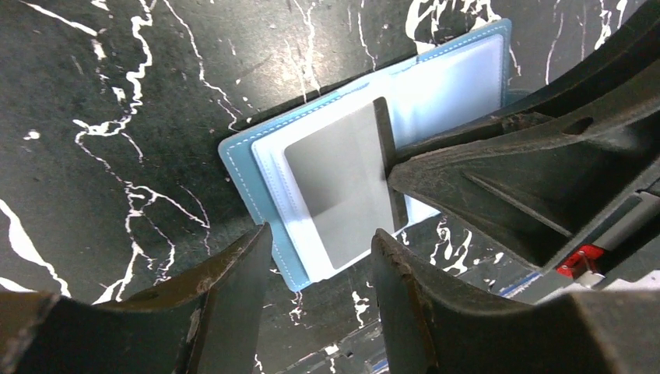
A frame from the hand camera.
> To shove the light blue folding card holder near 440,89 toward the middle of the image, which side of it do you press on, right or left?
Right.
> Is a right pan the correct fix for the light blue folding card holder near 440,89 being off-centre?
Yes.
